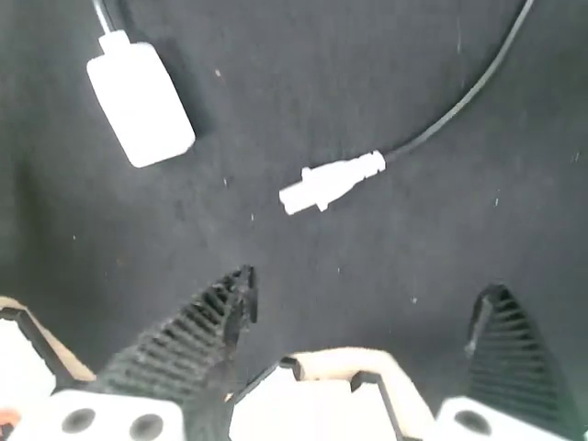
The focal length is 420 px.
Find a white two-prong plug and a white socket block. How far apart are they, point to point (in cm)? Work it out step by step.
White two-prong plug: pixel (331, 181), depth ~ 21.2 cm
White socket block: pixel (140, 103), depth ~ 18.5 cm
Gap across the image ~ 9.3 cm
Depth gap = 21.2 - 18.5 = 2.7 cm
Total distance = sqrt(gap across the image**2 + depth gap**2) = sqrt(9.3**2 + 2.7**2) = 9.7 cm
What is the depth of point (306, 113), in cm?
20.2
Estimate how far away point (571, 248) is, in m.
0.223
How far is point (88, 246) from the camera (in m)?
0.238
